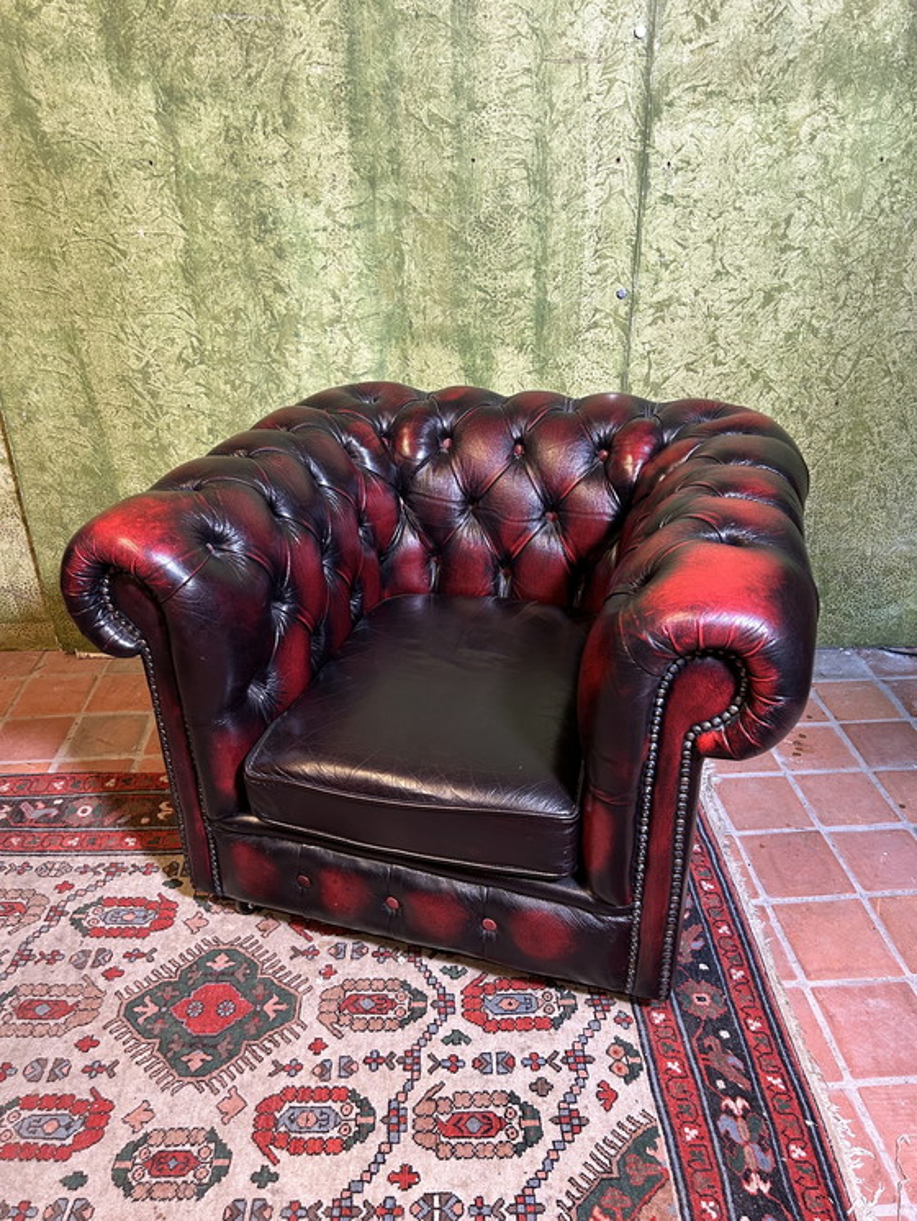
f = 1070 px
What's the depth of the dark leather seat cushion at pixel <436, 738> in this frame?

I'd estimate 1.45m.

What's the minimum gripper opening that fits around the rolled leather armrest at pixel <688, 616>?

Around 0.26m, I'd say.

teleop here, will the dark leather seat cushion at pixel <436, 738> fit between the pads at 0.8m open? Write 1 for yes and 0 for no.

1

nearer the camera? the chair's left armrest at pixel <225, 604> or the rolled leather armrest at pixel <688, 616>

Looks like the rolled leather armrest.

